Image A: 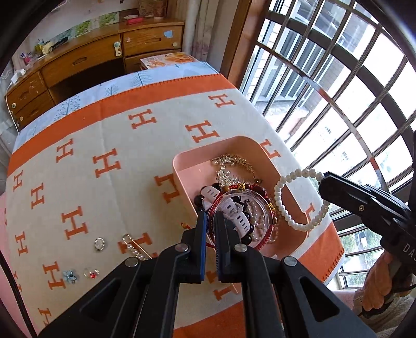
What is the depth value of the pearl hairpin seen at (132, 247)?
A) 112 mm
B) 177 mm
B
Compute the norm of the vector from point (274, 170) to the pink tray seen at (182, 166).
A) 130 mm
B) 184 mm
A
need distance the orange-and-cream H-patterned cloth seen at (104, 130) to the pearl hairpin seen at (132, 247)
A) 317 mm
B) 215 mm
B
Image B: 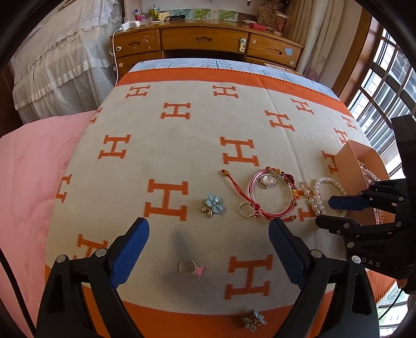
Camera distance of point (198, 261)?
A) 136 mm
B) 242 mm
A
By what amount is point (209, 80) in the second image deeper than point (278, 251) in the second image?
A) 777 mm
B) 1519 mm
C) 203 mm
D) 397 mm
C
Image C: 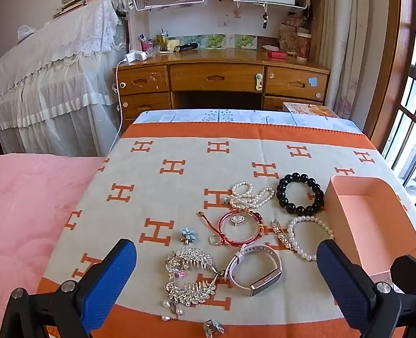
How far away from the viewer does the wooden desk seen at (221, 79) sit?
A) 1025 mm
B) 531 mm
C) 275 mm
A
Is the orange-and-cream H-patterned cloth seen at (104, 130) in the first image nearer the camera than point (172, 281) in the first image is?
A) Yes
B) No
B
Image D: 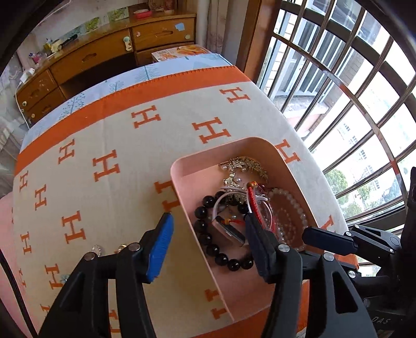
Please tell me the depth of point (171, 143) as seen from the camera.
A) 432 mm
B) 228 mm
B
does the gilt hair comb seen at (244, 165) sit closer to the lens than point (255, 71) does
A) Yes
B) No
A
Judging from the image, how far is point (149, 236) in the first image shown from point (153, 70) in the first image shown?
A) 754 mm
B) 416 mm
B
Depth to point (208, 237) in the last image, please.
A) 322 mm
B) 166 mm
B
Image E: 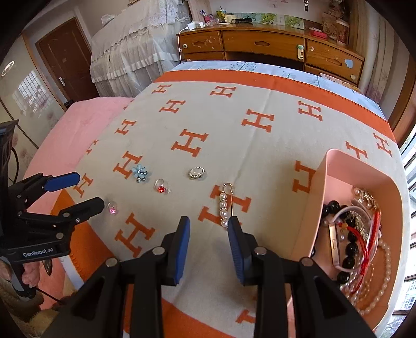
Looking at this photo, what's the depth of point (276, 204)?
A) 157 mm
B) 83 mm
A
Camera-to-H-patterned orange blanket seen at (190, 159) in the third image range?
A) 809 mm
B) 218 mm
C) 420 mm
C
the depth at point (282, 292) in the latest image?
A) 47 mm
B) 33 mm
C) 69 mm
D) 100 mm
A
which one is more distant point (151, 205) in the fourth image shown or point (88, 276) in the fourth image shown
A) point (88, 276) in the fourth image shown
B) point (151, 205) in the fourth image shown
B
